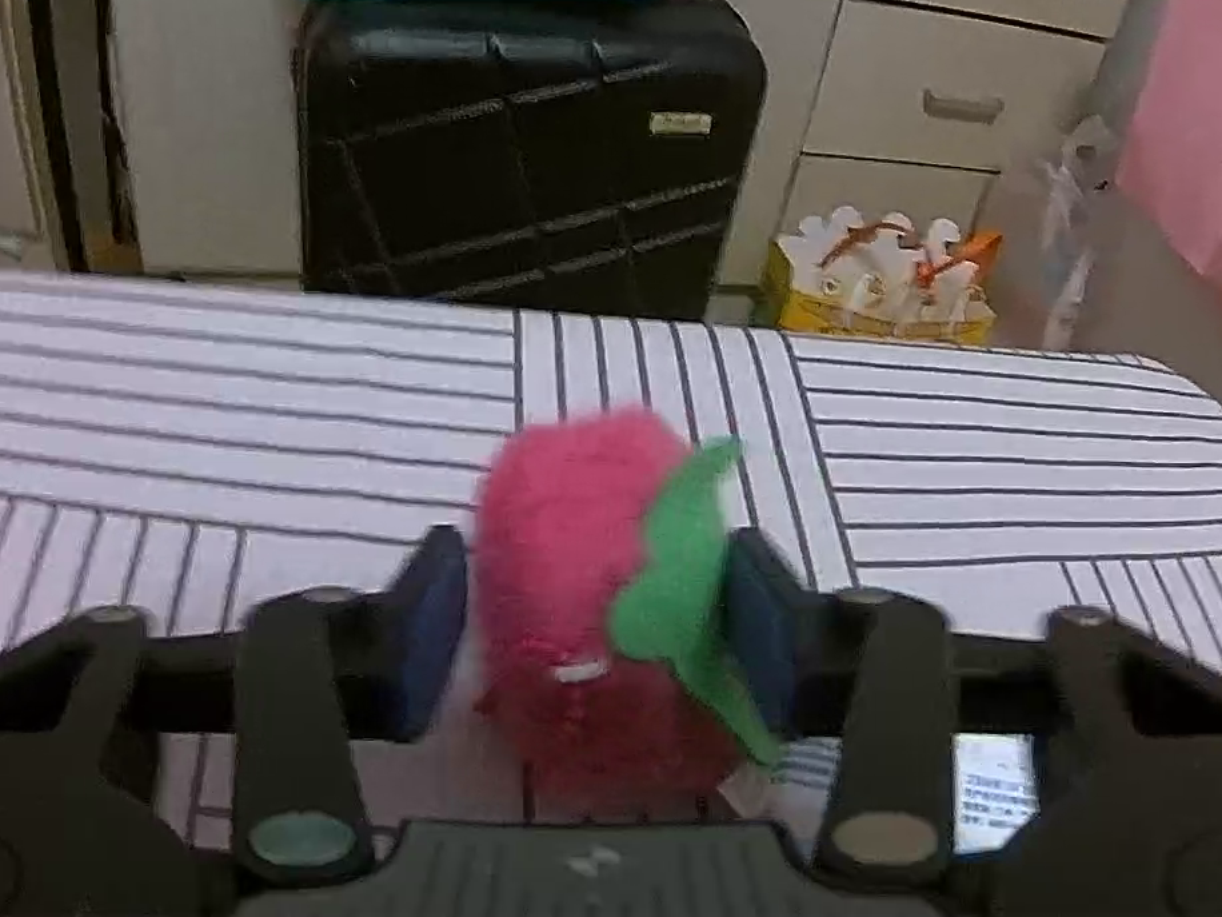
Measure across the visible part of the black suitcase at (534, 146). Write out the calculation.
Actual size ≈ 34.0 cm
Endpoints: (300, 146), (750, 146)
Apparent size = 750 − 300 = 450 px
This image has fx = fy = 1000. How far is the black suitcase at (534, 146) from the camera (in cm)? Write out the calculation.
Distance = focal length × actual size / apparent size = 1000 × 34.0 / 450 = 75.6 cm
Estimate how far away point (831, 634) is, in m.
0.103
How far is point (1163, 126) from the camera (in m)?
0.786
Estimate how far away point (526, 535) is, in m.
0.139
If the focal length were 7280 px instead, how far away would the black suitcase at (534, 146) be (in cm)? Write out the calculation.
Distance = focal length × actual size / apparent size = 7280 × 34.0 / 450 = 550.0 cm
